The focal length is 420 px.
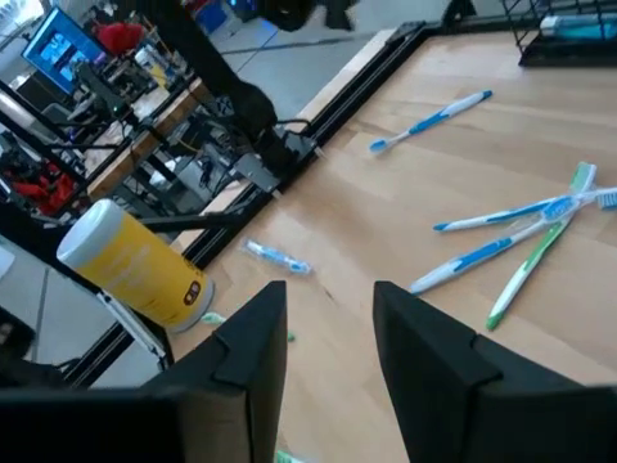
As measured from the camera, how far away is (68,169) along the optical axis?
184.4cm

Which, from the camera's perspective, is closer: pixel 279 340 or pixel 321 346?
pixel 279 340

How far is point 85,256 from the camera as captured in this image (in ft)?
1.797

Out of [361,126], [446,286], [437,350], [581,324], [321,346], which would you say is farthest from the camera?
[361,126]

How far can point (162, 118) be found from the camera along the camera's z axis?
6.009ft

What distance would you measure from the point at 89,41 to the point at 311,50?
193.8cm

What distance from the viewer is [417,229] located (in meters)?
0.498

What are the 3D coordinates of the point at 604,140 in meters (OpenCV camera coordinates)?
(0.296, -0.090, 0.421)

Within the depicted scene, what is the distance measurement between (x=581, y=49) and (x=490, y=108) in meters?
0.115

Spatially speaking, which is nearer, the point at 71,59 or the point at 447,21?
the point at 447,21

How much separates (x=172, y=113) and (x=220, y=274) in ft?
4.462

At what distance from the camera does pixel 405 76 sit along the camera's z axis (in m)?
0.745

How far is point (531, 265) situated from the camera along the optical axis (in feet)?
1.243

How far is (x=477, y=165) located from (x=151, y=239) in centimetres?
45.6

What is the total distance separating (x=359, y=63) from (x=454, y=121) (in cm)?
38.0

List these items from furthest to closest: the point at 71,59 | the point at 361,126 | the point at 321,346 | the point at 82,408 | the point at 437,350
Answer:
the point at 71,59 → the point at 361,126 → the point at 321,346 → the point at 437,350 → the point at 82,408

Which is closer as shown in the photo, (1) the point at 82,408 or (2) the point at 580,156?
(1) the point at 82,408

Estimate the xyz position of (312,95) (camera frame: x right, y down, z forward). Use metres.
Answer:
(0.033, -1.049, 3.213)

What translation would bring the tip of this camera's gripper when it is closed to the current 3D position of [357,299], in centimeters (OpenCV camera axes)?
(5.0, 6.0, 37.5)

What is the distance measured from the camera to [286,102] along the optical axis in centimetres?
346.4

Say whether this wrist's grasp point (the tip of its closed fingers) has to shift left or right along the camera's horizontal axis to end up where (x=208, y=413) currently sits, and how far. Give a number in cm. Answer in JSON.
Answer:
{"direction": "left", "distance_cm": 1.7}

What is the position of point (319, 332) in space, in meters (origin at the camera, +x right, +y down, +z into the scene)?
(0.012, 0.117, 0.487)

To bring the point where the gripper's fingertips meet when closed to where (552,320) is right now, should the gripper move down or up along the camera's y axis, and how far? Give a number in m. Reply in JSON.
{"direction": "down", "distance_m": 0.055}

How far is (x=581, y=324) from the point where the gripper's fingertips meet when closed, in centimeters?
30.6

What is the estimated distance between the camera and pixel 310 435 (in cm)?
40.9

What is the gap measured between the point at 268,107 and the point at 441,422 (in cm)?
68.9

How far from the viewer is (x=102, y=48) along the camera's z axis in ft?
9.273
